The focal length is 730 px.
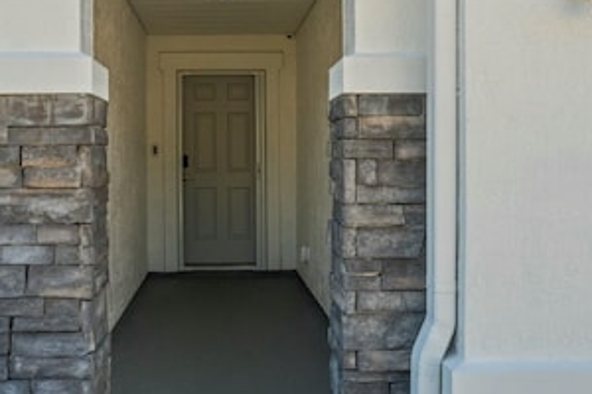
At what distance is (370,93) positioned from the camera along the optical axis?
2.56m

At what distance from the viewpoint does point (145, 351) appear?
445 centimetres

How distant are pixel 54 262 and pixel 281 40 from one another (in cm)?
525

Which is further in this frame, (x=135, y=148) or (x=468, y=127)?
(x=135, y=148)

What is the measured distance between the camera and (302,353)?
442 cm

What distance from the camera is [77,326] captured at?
2472mm

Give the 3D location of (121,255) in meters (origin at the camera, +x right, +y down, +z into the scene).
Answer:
(-1.32, 0.44, 5.40)

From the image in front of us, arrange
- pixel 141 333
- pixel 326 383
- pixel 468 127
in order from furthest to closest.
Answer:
1. pixel 141 333
2. pixel 326 383
3. pixel 468 127

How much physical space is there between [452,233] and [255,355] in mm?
2255

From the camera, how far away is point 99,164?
263 centimetres

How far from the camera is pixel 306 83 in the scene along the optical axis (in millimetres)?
6384

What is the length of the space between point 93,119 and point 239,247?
518cm

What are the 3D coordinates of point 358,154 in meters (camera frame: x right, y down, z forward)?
(0.21, -0.15, 2.55)

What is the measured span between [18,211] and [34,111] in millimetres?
351

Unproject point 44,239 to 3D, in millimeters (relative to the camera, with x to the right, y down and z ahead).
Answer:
(-869, 147, 2451)

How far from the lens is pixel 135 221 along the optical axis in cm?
628

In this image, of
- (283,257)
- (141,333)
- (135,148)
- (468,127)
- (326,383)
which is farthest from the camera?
(283,257)

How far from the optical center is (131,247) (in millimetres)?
5951

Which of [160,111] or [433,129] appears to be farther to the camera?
[160,111]

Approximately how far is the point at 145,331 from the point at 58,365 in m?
2.50

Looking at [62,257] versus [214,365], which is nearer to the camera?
[62,257]

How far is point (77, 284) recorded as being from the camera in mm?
2469

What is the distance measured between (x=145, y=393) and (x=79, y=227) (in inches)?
59.1
